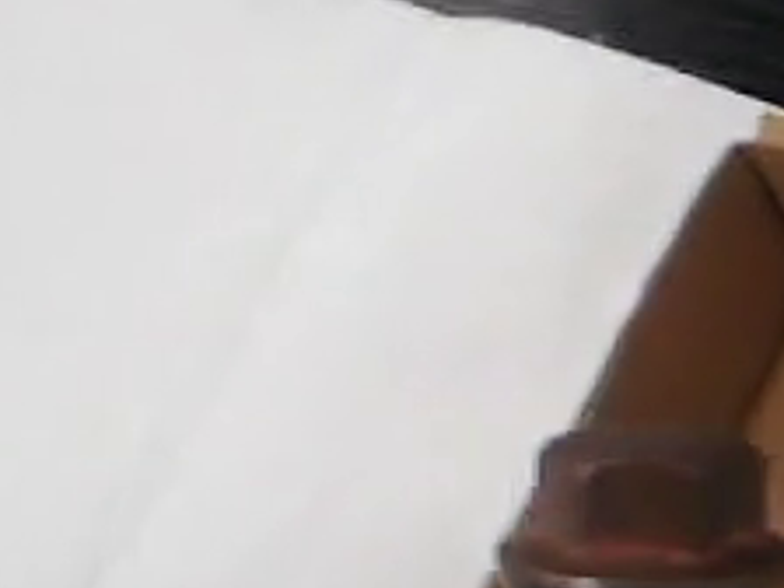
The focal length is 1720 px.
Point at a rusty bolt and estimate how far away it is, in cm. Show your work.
Position in the image: (631, 516)
Edges: (523, 518), (764, 518)
Span in the image = 764 - 523 = 241 px
Actual span: about 1.6 cm
Depth = focal length * actual span / span in the image = 1720 * 1.6 / 241 = 11.4 cm
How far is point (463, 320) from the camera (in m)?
0.333
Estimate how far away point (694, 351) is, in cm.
28.6
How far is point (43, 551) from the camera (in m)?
0.354
